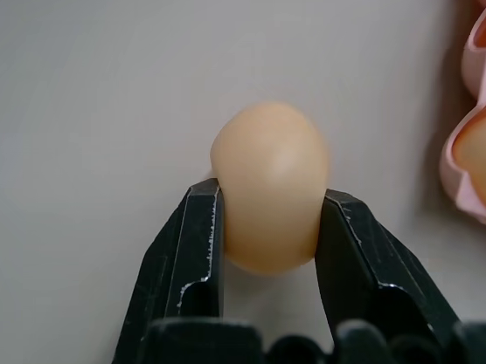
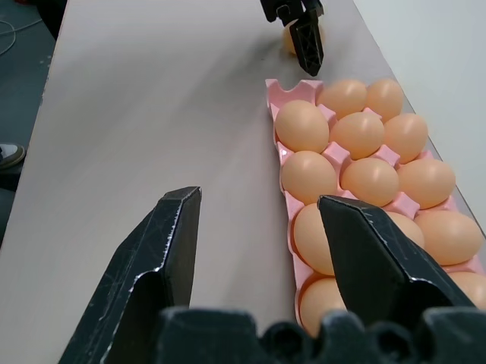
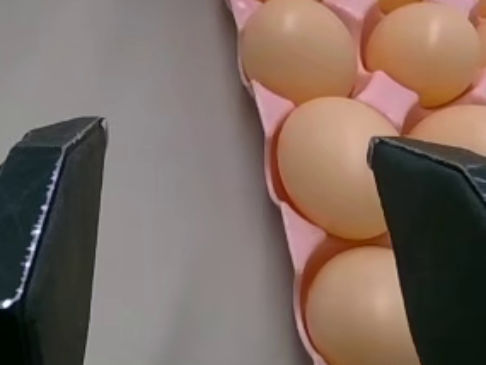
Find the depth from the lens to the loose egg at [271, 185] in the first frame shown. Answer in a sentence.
By my estimate, the loose egg at [271, 185] in the first frame shown is 8.2 centimetres from the camera.
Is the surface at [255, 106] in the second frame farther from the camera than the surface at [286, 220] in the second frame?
yes
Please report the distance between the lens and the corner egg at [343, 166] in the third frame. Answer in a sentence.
Seen from the camera, the corner egg at [343, 166] in the third frame lies at a depth of 20.5 centimetres.
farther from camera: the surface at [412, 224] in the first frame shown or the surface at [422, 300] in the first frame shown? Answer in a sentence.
For the surface at [412, 224] in the first frame shown versus the surface at [422, 300] in the first frame shown, the deeper object is the surface at [412, 224] in the first frame shown.
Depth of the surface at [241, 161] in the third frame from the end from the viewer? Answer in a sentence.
The distance from the camera to the surface at [241, 161] in the third frame from the end comes out to 8.7 centimetres.
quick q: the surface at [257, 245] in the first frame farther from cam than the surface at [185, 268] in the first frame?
yes
